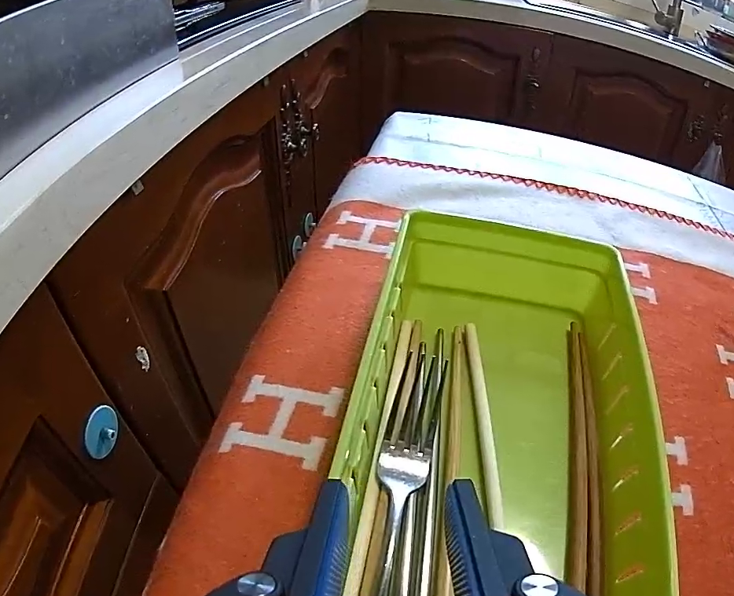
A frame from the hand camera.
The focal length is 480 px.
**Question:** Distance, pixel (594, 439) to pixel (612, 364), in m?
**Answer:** 0.037

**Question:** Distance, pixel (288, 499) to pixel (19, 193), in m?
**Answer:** 0.197

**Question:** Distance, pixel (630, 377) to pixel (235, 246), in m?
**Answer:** 0.398

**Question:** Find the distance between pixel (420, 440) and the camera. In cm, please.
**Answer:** 19.6

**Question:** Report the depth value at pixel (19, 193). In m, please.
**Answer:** 0.191

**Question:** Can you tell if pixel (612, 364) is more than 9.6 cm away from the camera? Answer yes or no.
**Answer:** Yes

